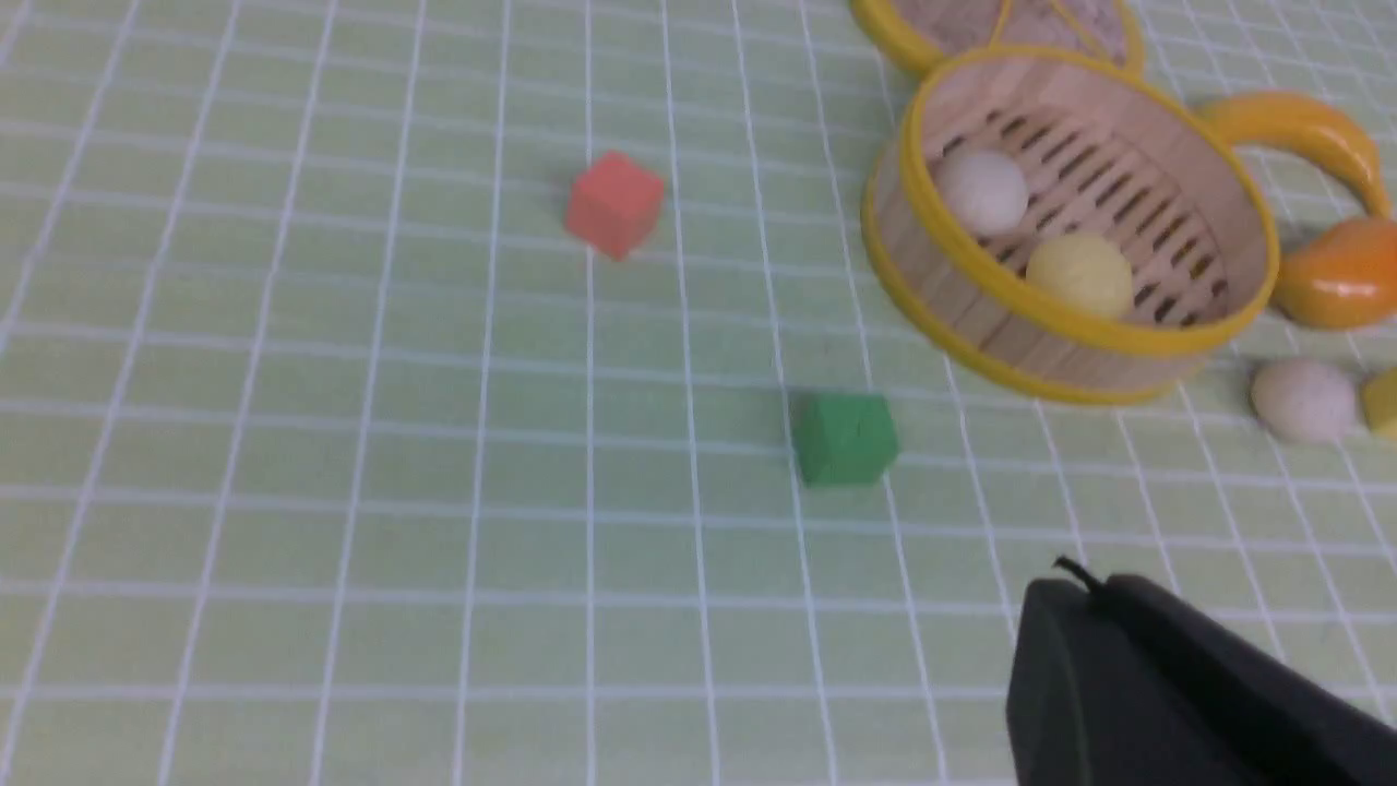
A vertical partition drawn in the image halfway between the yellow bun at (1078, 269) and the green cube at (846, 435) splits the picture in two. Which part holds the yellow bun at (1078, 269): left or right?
Right.
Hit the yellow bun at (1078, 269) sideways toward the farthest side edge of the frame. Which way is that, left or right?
Left.
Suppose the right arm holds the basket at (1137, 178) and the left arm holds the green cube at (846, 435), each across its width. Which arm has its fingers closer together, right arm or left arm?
Left arm.
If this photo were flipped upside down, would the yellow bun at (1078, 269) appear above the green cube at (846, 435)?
No.
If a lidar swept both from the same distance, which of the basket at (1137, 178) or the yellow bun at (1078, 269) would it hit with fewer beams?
The yellow bun.
